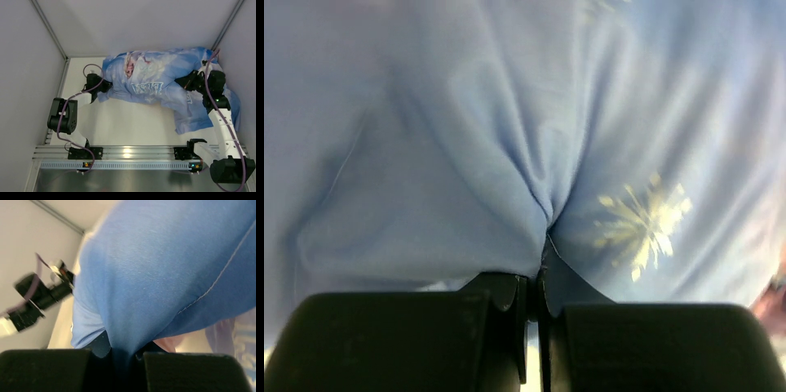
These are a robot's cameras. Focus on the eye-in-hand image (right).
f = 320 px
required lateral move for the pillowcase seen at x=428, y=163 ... Left.
